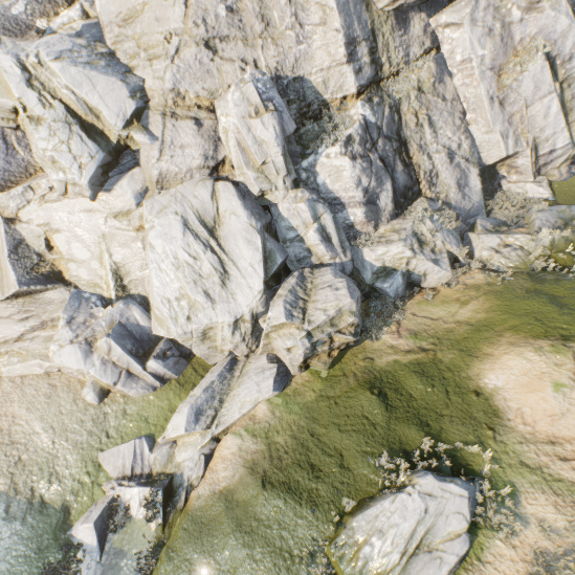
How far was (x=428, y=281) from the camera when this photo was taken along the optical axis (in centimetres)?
1316

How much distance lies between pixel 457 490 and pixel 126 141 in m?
15.6

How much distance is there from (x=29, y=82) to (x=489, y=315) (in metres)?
18.0

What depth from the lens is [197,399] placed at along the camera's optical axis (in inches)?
462

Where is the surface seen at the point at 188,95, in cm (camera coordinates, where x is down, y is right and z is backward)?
(-724, -381, -1296)

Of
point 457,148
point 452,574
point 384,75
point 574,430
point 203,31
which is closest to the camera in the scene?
point 452,574

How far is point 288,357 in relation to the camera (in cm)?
1134

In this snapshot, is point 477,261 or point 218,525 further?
point 477,261

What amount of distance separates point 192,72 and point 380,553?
16.3 meters

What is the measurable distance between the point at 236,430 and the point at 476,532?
7.12 metres

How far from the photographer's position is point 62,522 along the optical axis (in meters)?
10.5

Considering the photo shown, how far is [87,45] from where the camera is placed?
13029 mm

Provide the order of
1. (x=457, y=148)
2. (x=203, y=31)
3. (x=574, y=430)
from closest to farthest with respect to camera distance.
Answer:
(x=574, y=430) → (x=203, y=31) → (x=457, y=148)

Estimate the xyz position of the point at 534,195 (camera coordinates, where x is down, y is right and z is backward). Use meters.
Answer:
(-4.06, 10.99, -15.69)

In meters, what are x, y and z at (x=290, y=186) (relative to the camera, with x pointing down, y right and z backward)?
(-3.80, 0.09, -13.02)

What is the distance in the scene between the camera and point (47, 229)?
43.1 feet

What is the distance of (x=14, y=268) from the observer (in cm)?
1296

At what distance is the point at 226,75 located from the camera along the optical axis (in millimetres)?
12941

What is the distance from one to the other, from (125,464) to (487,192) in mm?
18884

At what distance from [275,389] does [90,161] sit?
10.8m

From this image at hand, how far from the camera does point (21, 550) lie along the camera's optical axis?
10.1 metres

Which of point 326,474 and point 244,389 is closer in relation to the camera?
point 326,474
